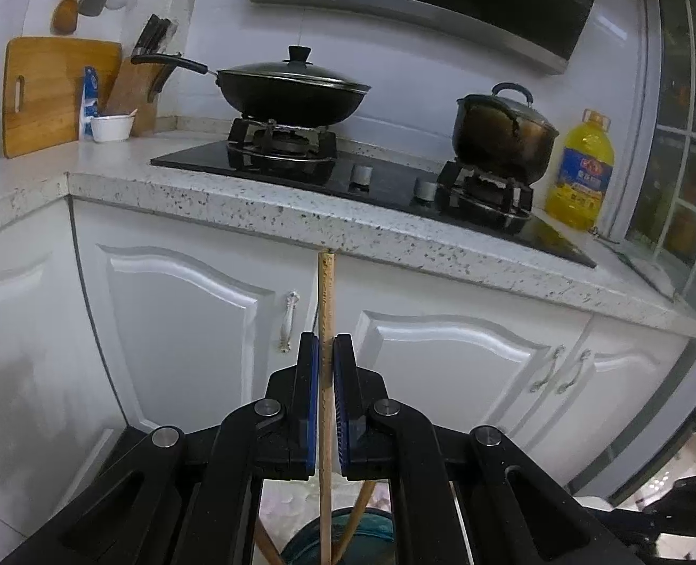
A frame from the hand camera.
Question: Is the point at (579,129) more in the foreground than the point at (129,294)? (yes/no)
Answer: No.

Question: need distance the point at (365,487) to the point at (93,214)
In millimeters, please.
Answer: About 519 millimeters, straight-line.

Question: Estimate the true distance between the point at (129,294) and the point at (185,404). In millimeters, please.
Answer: Approximately 276 millimeters.

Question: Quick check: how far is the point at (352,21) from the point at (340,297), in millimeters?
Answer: Looks like 764 millimeters.

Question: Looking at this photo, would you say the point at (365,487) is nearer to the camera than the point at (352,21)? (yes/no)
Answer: Yes.

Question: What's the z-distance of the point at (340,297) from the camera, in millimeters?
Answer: The point at (340,297) sits about 434 millimeters away.

